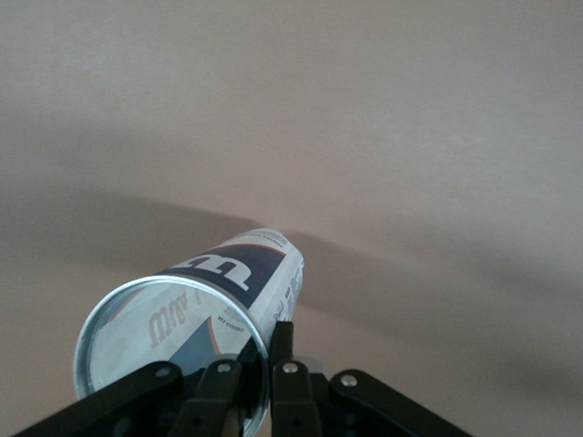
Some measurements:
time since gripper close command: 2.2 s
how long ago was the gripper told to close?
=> 2.2 s ago
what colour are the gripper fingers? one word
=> Black
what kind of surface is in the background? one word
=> Plain
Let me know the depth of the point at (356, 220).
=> 36.4 cm
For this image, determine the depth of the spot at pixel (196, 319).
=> 19.7 cm
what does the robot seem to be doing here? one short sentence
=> The gripper seems to be grasping a cylindrical container by its rim.
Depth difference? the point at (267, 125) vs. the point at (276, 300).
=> 17.4 cm
